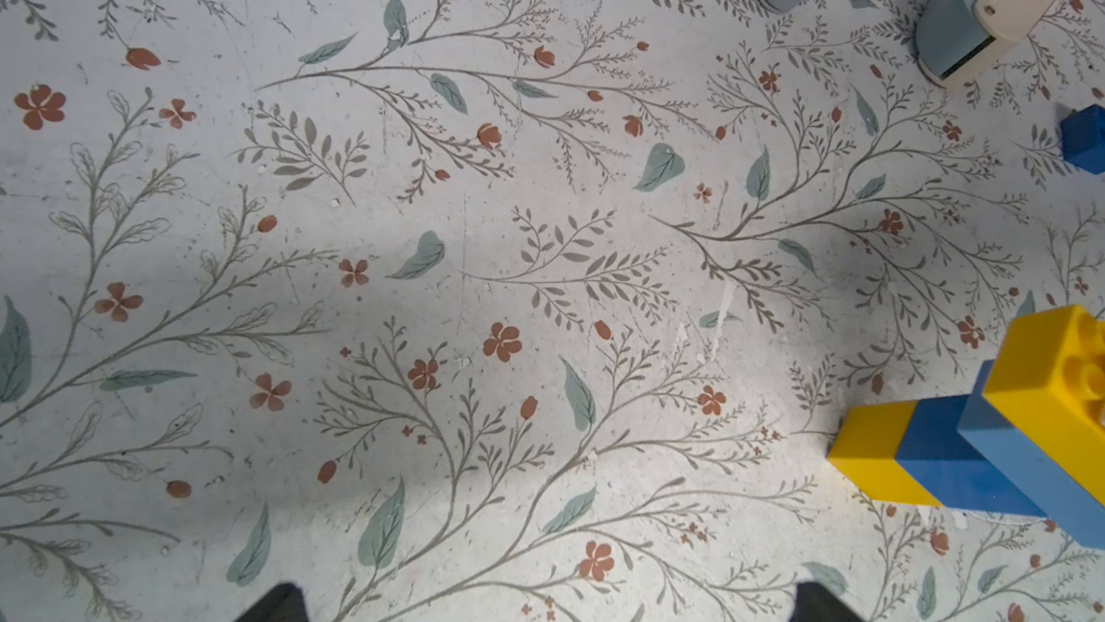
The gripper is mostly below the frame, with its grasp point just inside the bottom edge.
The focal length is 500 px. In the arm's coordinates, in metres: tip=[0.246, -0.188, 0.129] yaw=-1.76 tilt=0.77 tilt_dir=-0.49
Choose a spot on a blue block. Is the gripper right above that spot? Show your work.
Blue block: pixel (1038, 465)
Spot straight below the gripper: (466, 531)
Error right in the picture ≈ 0.178 m
Error up in the picture ≈ 0.024 m
Picture right, in the arm's axes = (cos(yaw), sin(yaw)) = (cos(-1.76), sin(-1.76)) = (-0.188, -0.982)
Picture up, in the arm's axes = (-sin(yaw), cos(yaw)) = (0.982, -0.188)
Move = error right · picture right + error up · picture up = 0.178 · (-0.188, -0.982) + 0.024 · (0.982, -0.188) = (-0.010, -0.179) m
Target = tip + move = (0.246, -0.188) + (-0.010, -0.179) = (0.236, -0.367) m
Distance to move = √((-0.010)² + (-0.179)²) = 0.179 m
Lined up (within 0.02 m)? 0.179 ≥ 0.02, so no
